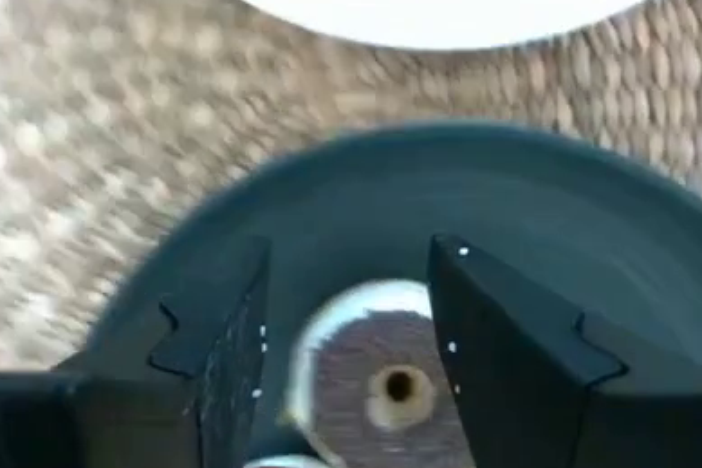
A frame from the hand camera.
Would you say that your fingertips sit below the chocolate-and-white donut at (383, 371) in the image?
No.
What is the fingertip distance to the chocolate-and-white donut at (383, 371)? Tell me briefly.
Distance is 0.045 m.
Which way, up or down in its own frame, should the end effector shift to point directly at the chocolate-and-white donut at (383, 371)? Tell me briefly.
You'd move down.
